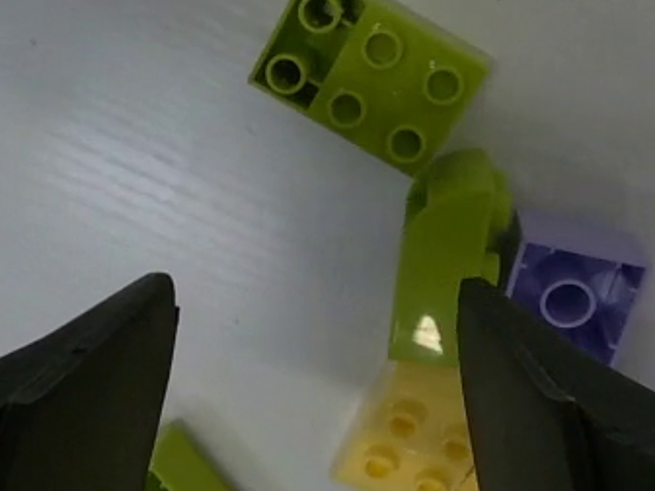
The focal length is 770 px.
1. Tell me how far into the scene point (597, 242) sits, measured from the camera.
About 188 millimeters
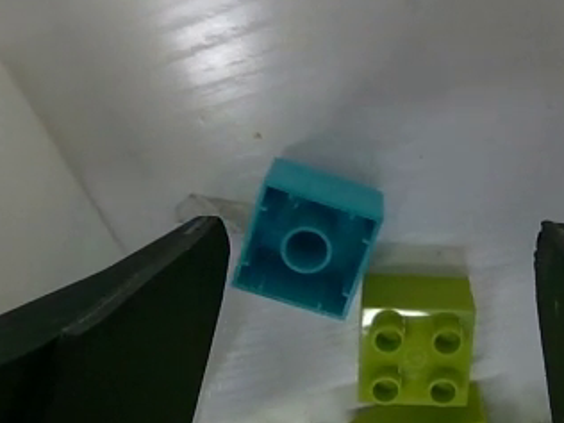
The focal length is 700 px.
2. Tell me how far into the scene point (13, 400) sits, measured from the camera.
About 80 millimeters
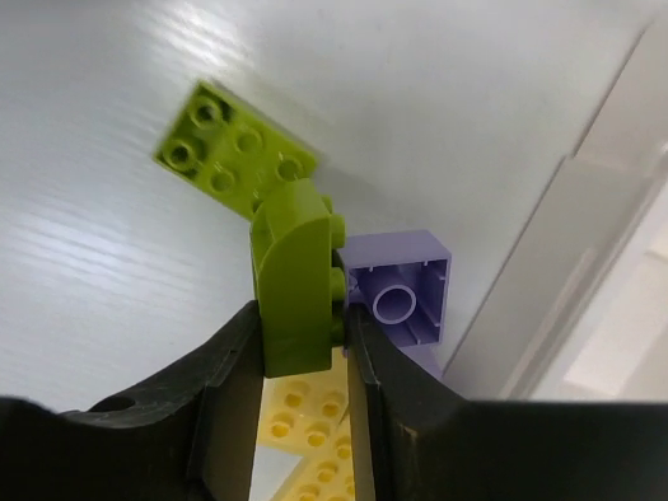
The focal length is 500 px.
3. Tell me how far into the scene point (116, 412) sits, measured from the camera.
About 68 millimeters
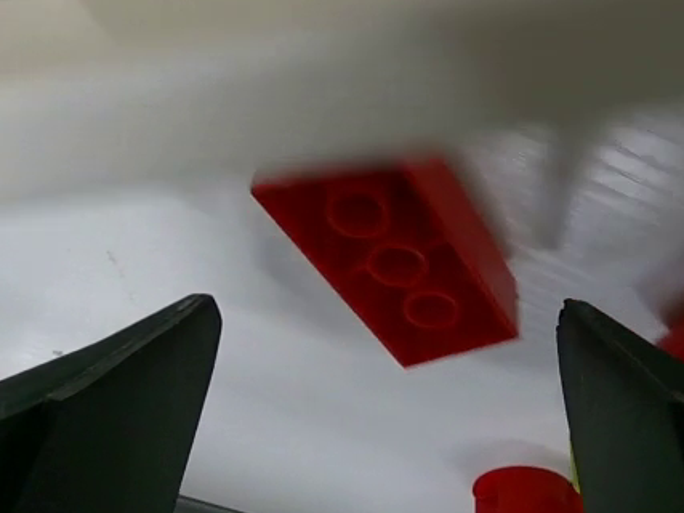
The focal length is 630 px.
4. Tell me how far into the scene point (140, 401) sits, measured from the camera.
About 114 millimeters
